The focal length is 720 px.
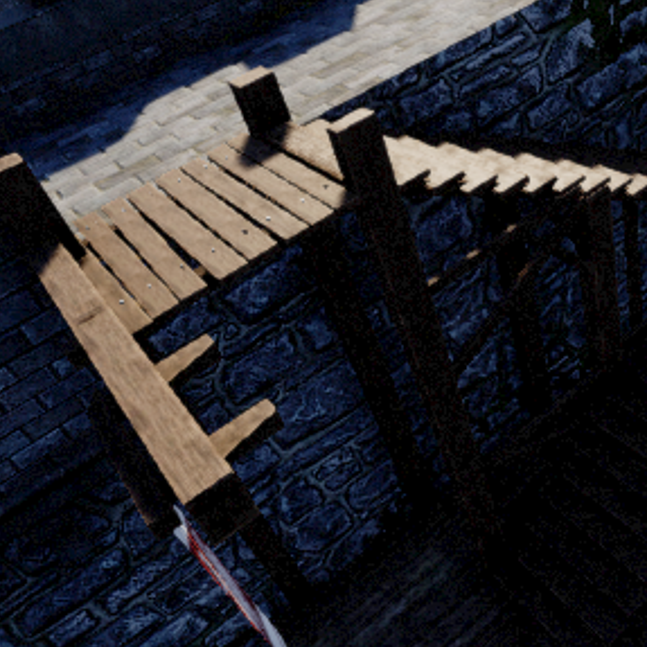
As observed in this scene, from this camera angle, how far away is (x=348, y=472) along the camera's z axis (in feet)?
31.0

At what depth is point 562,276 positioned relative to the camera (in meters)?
9.96

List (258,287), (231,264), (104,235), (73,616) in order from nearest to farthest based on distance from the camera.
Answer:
1. (231,264)
2. (104,235)
3. (258,287)
4. (73,616)

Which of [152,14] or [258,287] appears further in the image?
[152,14]

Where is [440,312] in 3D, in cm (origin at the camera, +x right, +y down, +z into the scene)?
(154, -13, 905)

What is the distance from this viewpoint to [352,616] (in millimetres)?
9624

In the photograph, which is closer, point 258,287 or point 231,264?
point 231,264

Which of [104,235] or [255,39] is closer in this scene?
[104,235]

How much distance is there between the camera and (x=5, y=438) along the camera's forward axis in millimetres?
6522

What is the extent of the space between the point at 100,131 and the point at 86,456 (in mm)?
3733

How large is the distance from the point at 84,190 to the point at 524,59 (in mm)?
4871

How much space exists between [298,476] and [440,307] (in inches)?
108

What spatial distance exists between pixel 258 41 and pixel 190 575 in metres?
6.63

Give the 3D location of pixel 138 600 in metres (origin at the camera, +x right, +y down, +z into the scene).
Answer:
(-2.03, 3.19, 8.64)

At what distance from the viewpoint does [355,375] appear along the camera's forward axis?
8.78 m

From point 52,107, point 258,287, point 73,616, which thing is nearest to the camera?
point 258,287

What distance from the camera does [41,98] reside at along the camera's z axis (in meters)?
9.32

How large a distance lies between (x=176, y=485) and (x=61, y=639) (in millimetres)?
5998

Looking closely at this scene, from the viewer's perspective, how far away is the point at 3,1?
89.8 feet

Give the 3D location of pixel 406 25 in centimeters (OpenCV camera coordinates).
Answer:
(102, -342, 840)

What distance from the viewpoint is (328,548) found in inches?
389

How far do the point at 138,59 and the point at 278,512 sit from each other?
5893 millimetres

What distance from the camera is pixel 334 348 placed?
845 centimetres
